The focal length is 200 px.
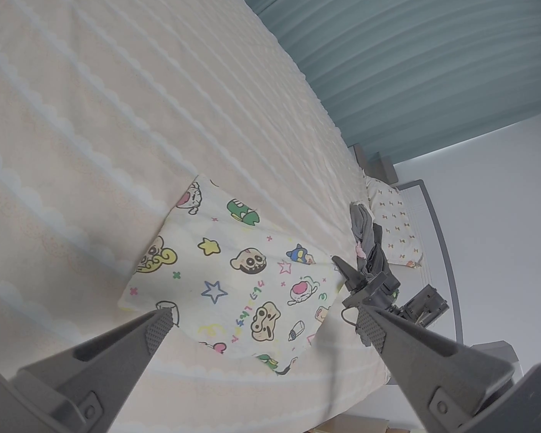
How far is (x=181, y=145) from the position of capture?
10.09 inches

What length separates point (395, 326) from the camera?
0.07 m

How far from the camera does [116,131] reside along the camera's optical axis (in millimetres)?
183

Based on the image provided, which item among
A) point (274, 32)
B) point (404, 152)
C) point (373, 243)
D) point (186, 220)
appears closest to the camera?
point (186, 220)

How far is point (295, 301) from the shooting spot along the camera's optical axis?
0.27 m

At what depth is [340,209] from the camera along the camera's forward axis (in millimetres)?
739

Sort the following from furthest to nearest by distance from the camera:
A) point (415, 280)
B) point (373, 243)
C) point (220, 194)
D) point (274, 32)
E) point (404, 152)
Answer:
point (404, 152) > point (415, 280) > point (274, 32) > point (373, 243) > point (220, 194)

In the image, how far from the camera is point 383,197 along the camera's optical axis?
1.32 meters

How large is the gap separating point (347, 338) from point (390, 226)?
0.94m

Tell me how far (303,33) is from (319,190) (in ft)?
3.70

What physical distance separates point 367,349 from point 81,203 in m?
0.93

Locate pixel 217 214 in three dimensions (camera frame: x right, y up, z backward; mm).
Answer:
(-64, 3, -235)

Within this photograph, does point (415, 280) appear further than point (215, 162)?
Yes

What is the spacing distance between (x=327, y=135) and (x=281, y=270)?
2.852 ft

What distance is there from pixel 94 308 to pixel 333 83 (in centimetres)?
161.9

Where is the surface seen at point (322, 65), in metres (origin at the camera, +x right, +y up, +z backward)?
(0.363, 1.020, -1.129)

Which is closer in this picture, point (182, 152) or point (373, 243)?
point (182, 152)

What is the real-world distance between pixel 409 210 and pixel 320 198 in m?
1.25

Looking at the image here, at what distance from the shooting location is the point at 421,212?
52.78 inches

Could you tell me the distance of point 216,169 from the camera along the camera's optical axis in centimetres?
29.9

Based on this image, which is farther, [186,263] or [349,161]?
[349,161]

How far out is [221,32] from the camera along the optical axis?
1.409ft

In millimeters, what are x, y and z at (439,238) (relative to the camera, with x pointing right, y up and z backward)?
(1192, -161, -1145)
